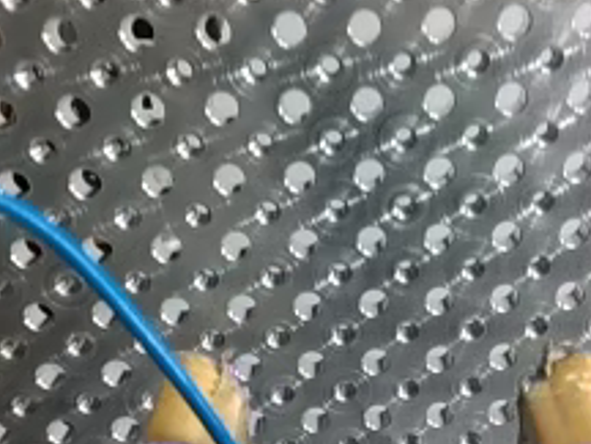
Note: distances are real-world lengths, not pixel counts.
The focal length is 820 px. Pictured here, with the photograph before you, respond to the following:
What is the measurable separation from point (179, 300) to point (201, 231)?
2.3cm

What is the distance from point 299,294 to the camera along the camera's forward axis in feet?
0.811

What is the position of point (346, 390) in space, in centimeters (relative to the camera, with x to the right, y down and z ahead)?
(1.6, 5.4, 25.9)

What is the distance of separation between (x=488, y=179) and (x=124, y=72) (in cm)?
10.4

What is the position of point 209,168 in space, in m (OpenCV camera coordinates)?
(-0.024, -0.015, 0.236)

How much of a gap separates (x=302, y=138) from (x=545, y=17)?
2.87 inches

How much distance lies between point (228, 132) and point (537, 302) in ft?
0.343

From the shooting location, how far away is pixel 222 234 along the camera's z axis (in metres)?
0.242

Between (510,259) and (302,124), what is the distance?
0.239ft

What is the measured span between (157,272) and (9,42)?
0.073 meters

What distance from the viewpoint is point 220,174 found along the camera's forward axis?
23.7 centimetres

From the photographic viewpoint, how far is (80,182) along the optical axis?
0.795 feet

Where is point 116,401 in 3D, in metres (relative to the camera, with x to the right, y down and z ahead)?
(-0.056, 0.056, 0.261)

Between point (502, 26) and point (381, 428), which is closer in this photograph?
point (502, 26)

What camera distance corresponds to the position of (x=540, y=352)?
249 millimetres

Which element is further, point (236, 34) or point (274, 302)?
point (274, 302)

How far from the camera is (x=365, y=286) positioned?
24.5 centimetres

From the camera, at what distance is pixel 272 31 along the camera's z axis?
223 millimetres

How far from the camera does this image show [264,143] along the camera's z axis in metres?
0.233

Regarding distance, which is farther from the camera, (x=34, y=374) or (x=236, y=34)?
(x=34, y=374)

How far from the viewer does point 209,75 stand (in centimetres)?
22.8
